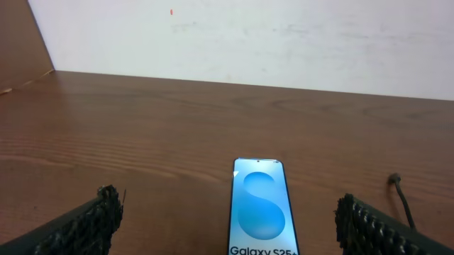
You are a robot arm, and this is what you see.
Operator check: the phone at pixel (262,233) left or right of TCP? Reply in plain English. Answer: I'm going with right.
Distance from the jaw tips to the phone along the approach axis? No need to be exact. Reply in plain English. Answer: Around 104 millimetres forward.
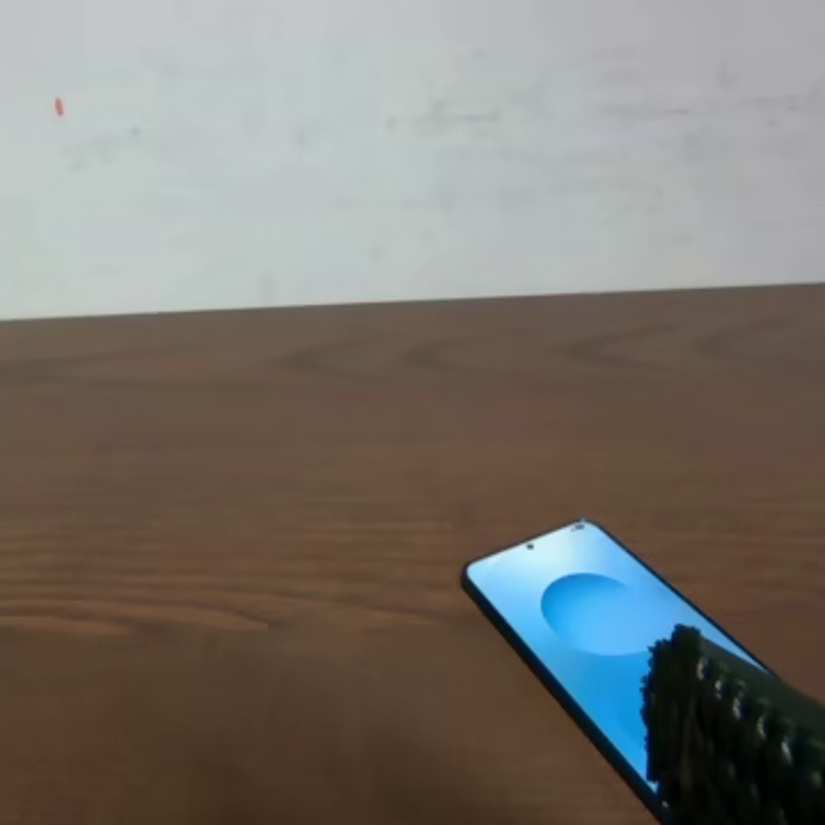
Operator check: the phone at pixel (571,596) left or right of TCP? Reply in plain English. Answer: I'm going with right.
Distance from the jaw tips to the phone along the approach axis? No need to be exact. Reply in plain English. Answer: Around 177 millimetres forward.
